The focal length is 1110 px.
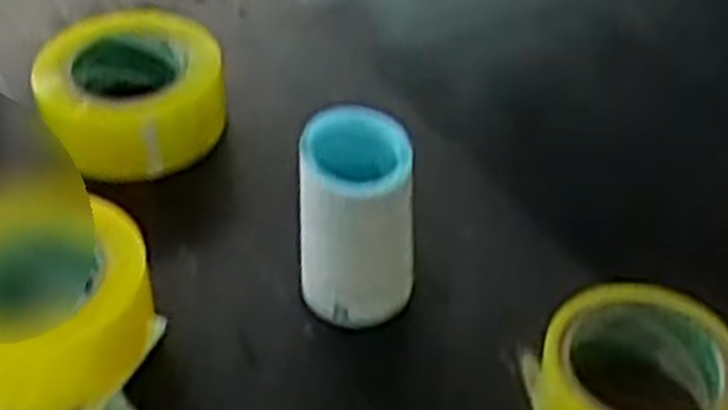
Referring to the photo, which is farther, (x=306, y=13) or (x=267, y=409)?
(x=306, y=13)

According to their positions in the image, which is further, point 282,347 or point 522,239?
point 522,239

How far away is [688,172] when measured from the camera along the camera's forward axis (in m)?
1.095

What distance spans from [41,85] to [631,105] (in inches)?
22.34

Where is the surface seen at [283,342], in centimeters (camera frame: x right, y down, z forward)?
(-4.6, 7.8, 63.6)

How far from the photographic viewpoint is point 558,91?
1028 mm

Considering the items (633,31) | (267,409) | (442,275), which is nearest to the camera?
(267,409)

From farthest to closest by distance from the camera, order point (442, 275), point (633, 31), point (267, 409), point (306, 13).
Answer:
point (633, 31) > point (306, 13) > point (442, 275) > point (267, 409)

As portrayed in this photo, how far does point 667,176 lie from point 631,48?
152mm

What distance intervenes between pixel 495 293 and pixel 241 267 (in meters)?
0.155

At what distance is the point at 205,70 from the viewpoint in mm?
780

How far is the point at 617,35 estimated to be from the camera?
3.334ft

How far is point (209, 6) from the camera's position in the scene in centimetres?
92.1

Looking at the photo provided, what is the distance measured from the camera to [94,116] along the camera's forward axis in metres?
0.738

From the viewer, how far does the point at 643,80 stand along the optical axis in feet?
3.434

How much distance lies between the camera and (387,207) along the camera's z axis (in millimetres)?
584

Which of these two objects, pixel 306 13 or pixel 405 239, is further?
pixel 306 13

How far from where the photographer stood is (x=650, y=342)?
1.937 feet

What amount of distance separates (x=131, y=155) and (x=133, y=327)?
6.68 inches

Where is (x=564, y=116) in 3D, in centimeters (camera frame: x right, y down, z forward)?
(18.6, -8.2, 103.8)

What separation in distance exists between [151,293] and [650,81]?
1.929 feet

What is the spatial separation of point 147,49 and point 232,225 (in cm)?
18.6

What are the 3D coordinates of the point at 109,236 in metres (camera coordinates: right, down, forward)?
(-0.148, 0.018, 0.642)
